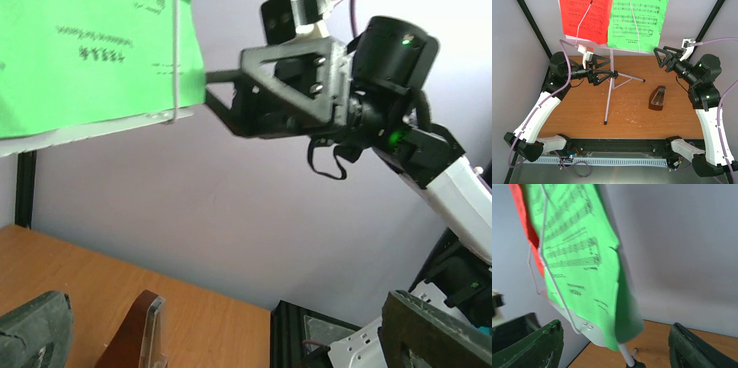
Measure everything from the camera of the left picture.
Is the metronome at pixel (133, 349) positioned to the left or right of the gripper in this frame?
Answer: left
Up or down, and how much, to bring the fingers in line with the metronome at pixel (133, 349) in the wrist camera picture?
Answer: 32.3 centimeters down
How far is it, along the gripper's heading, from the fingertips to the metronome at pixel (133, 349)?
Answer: about 25.1 centimeters
